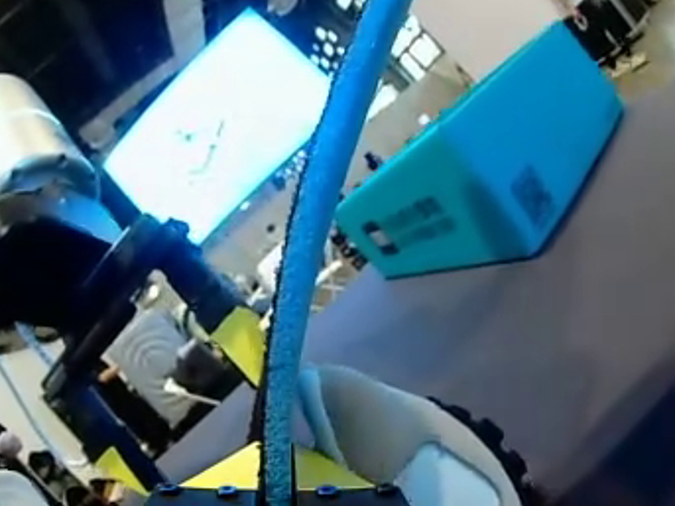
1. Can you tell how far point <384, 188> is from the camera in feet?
1.5
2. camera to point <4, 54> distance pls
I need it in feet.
10.8
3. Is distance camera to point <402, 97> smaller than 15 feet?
no
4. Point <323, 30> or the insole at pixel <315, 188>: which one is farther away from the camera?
point <323, 30>
